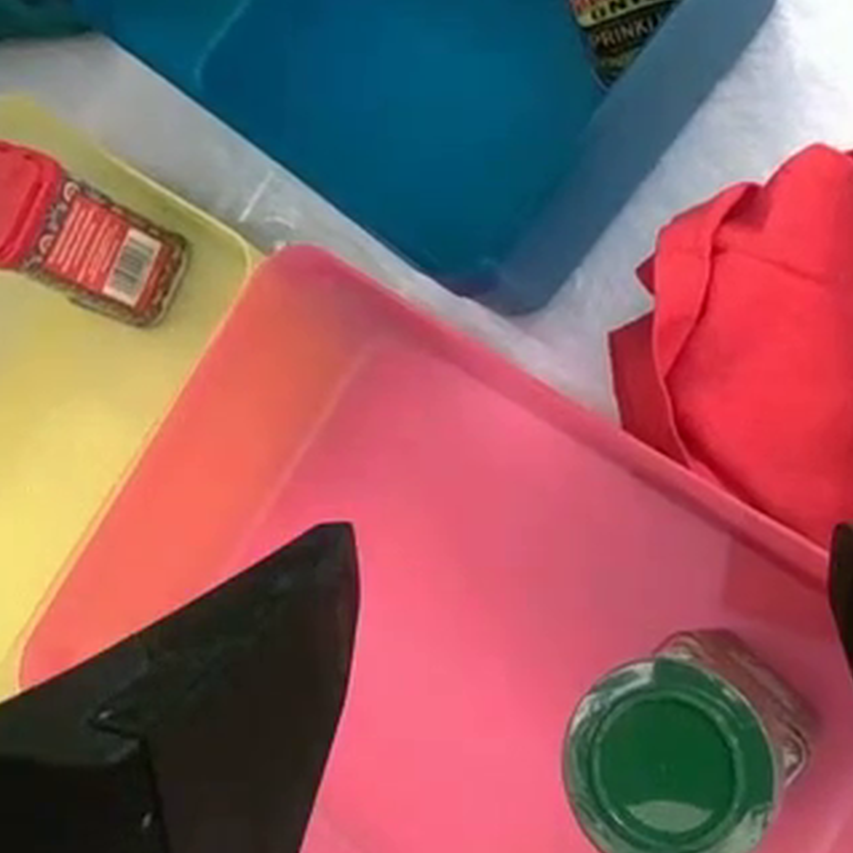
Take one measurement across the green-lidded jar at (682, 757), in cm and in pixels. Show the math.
Physical span ≈ 4.5 cm
Opposite edges: (601, 676), (764, 839)
Apparent span = √((764 - 601)² + (839 - 676)²) = 231 px
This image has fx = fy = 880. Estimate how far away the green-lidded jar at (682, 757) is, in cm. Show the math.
Depth = focal length · physical span / apparent span = 880 · 4.5 / 231 = 17.1 cm
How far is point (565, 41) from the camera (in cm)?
36.2
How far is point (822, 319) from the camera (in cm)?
26.8
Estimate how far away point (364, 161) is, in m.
0.383
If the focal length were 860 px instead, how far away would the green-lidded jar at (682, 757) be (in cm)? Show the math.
Depth = focal length · physical span / apparent span = 860 · 4.5 / 231 = 16.8 cm
